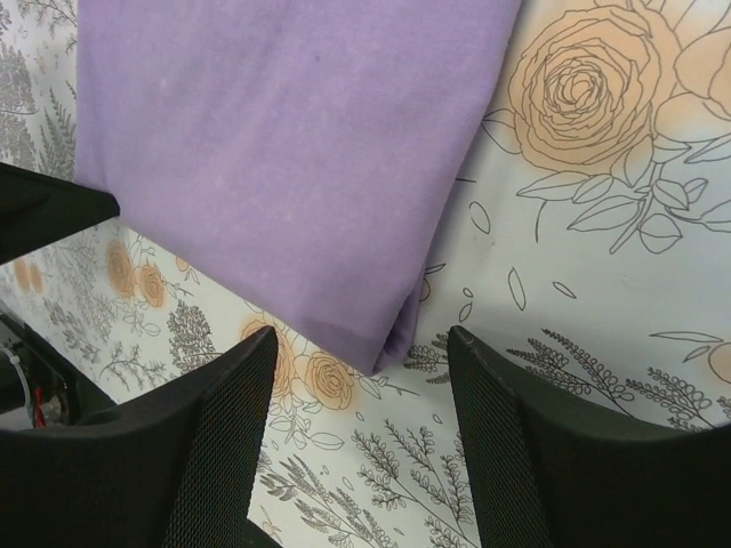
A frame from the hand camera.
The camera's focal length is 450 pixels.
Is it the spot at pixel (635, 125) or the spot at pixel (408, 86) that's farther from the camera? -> That would be the spot at pixel (408, 86).
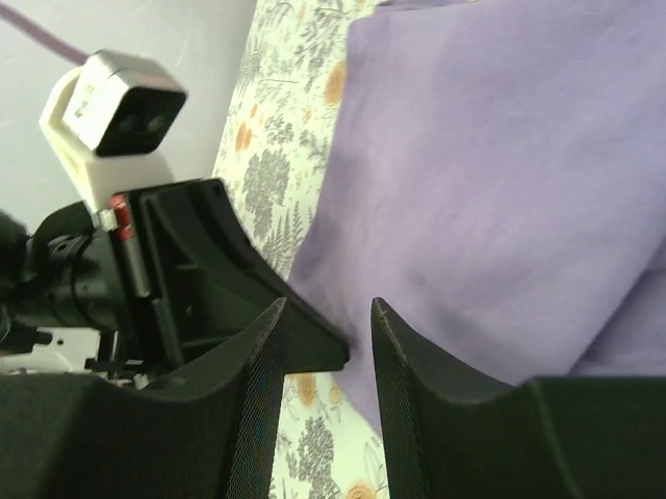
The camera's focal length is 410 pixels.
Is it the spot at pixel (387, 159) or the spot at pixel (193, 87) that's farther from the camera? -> That would be the spot at pixel (193, 87).
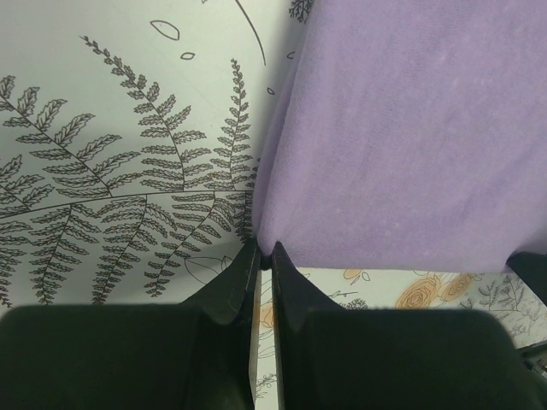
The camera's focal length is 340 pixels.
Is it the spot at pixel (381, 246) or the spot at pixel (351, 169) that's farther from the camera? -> That would be the spot at pixel (381, 246).
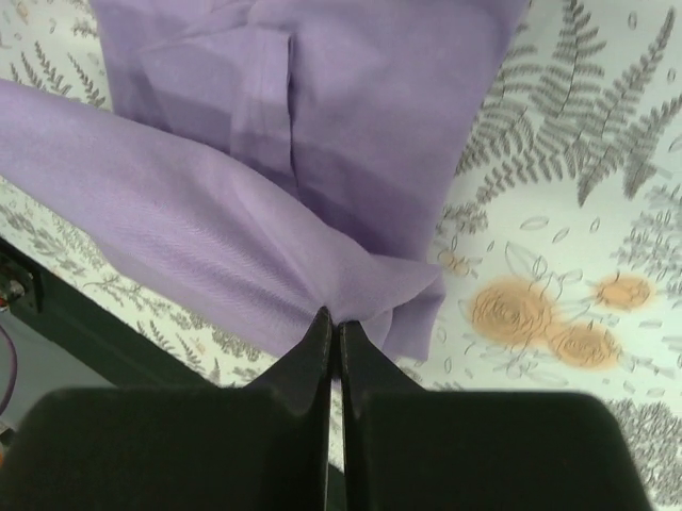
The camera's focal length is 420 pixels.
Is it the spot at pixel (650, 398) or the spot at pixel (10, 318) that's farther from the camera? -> That would be the spot at pixel (10, 318).
